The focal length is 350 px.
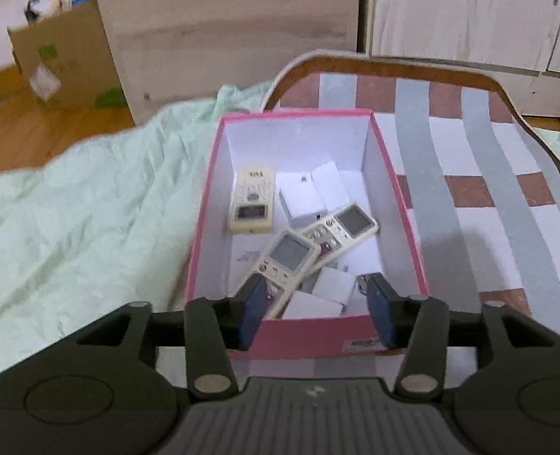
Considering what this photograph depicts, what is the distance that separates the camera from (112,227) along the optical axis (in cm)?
46.8

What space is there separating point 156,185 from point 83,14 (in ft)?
1.347

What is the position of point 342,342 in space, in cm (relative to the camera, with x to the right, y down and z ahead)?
(5.5, 10.4, 30.3)

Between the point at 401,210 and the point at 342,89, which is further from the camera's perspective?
the point at 342,89

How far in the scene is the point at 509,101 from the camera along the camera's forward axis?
55.1 centimetres

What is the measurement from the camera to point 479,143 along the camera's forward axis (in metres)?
0.531

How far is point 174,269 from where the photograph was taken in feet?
1.382

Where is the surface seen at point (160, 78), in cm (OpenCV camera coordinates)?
(-22.6, -26.8, 58.3)

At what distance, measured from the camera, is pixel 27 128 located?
747mm

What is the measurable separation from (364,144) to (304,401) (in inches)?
17.96

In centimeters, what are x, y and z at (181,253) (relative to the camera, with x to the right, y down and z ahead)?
(-12.4, 3.4, 43.4)

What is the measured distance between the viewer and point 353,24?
0.496 metres

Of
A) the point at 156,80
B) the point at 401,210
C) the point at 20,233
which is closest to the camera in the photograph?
the point at 401,210

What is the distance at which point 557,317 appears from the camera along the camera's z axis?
0.326m

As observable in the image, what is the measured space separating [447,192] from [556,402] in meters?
0.478

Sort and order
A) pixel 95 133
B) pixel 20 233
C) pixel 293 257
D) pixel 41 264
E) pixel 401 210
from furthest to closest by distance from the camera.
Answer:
pixel 95 133
pixel 20 233
pixel 41 264
pixel 293 257
pixel 401 210

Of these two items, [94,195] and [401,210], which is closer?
[401,210]

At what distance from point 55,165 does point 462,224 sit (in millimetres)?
713

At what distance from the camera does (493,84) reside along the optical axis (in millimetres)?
539

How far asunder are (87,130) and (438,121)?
2.396ft

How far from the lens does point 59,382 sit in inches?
2.25

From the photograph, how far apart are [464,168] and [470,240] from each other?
0.146 meters

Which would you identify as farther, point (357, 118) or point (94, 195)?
point (94, 195)
